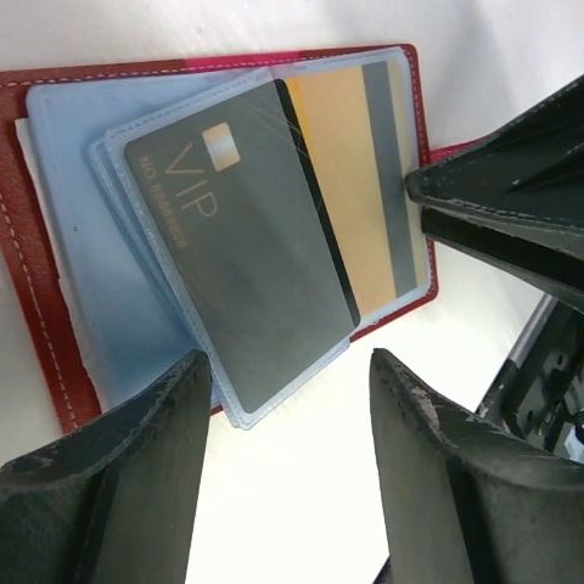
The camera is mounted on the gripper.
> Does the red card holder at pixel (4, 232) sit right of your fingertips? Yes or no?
No
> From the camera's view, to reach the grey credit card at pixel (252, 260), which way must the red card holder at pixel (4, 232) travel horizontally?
Right
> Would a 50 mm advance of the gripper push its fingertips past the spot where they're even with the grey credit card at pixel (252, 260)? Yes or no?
Yes
